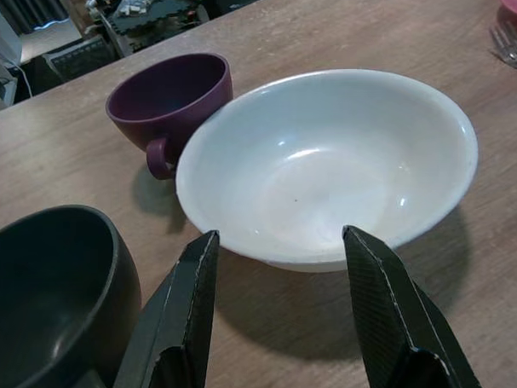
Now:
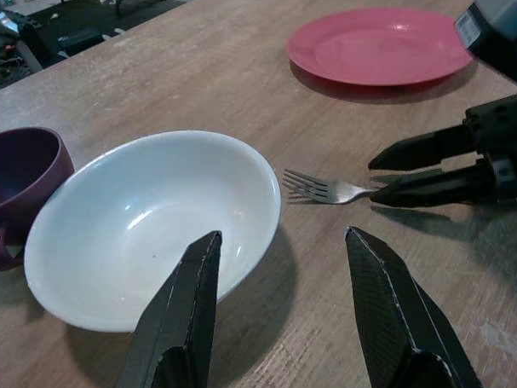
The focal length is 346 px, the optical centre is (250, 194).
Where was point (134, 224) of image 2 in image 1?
[282, 164]
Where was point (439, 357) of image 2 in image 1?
on the gripper
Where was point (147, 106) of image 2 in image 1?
[311, 53]
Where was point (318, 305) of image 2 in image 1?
[497, 307]
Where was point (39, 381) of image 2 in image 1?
hidden
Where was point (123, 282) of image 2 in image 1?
[259, 218]
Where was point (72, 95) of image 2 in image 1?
[240, 39]
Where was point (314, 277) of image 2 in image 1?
[495, 270]
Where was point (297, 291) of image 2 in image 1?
[467, 280]
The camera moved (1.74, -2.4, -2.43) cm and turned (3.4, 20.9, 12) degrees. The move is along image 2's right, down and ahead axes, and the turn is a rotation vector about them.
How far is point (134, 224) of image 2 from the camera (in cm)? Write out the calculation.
Same point in image 1: (282, 164)
Lens distortion: small
Corrected for the turn = (282, 164) rotated by (-3.4, -20.9, -12) degrees = (149, 191)
Disparity in y = 191 - 224 = -33 px
Pixels from centre = 191 - 194 = -3 px
Depth = (focal length · move down - pixels from centre · move ahead) / disparity = (346 · (-2.4) - (-3) · (-2.43)) / (-33) = (-830.4 - 7.29) / (-33) = -837.69 / (-33) = 25.4 cm
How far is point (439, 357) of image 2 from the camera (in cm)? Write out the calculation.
Same point in image 1: it moves with the camera, so can't triangulate
Depth by eye ≈ 6.2 cm
